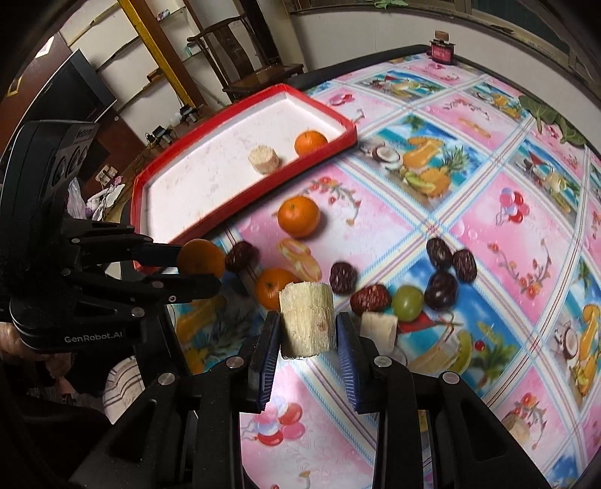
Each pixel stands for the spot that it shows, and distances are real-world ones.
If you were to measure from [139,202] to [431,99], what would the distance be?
0.488 metres

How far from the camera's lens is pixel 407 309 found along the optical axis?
144mm

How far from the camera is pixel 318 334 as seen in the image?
0.108m

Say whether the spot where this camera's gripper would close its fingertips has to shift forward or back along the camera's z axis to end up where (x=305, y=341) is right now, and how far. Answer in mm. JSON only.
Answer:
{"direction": "back", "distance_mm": 22}

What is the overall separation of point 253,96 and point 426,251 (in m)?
0.348

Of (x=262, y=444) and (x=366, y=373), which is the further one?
(x=262, y=444)

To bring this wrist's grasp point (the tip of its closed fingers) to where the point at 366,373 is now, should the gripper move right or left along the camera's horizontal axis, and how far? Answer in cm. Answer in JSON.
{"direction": "right", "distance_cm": 2.0}

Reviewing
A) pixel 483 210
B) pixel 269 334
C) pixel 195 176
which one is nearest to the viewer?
pixel 269 334

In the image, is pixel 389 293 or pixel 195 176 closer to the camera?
pixel 389 293

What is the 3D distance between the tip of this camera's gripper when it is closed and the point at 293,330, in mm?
20

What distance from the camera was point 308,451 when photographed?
12.9cm

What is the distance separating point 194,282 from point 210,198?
0.518ft

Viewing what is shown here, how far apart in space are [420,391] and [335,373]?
10.0 centimetres

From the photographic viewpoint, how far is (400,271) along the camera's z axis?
0.174 meters

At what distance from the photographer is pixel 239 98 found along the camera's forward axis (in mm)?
1209

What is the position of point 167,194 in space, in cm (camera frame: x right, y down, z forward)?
(-20.8, -9.6, 29.1)

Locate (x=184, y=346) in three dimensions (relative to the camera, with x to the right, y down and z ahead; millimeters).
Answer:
(-119, 86, 191)

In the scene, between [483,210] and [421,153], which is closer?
[483,210]

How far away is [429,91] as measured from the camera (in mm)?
274

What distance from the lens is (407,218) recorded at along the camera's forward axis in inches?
7.56

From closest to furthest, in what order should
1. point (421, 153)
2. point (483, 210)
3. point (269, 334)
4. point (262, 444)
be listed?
point (269, 334) → point (262, 444) → point (483, 210) → point (421, 153)

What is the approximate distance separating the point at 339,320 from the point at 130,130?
7.226ft

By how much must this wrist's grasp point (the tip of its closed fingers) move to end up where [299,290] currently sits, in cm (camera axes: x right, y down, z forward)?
(-0.5, -2.0, -1.1)

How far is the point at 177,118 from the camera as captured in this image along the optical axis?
1.424 meters

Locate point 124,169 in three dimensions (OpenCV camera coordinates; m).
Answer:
(-1.623, -0.792, 1.476)

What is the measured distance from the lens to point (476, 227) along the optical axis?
170mm

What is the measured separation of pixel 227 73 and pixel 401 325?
1834mm
